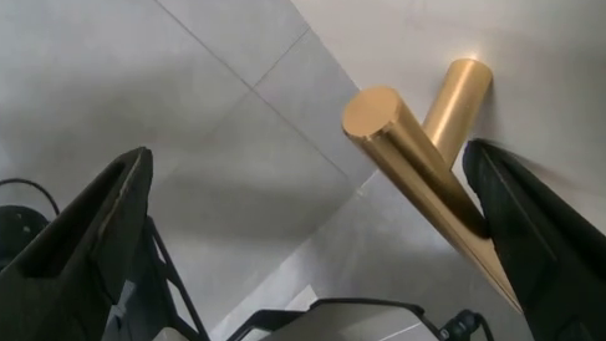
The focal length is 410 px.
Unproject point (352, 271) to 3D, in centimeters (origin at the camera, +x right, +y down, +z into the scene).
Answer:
(10.4, 21.4, 87.1)

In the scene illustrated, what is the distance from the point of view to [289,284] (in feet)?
3.103

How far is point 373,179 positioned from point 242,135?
347 mm

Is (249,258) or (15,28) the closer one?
(15,28)

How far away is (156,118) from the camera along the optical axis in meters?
0.627

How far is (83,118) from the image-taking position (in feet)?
1.900

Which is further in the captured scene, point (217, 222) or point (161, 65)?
point (217, 222)

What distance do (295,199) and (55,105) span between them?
0.482 metres

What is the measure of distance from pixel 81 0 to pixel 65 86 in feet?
0.398

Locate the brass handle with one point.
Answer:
[417,149]

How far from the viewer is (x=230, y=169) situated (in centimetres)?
74.8

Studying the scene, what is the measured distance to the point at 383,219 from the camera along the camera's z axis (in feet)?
2.889

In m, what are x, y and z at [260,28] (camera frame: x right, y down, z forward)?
(-0.064, -0.214, 0.604)

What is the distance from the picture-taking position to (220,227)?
82.6cm

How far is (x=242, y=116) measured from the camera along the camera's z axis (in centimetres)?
68.7

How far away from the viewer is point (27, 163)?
58.4cm

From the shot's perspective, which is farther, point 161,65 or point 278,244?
point 278,244

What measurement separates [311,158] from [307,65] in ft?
0.662
